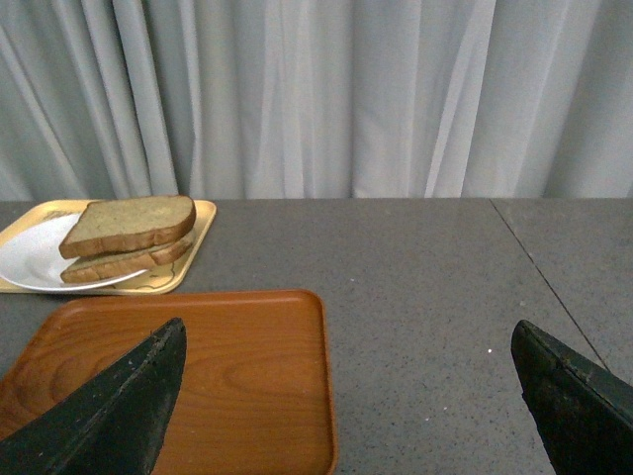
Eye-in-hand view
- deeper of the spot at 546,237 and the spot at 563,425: The spot at 546,237.
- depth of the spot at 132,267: 46.3 centimetres.
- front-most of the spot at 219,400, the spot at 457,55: The spot at 219,400.
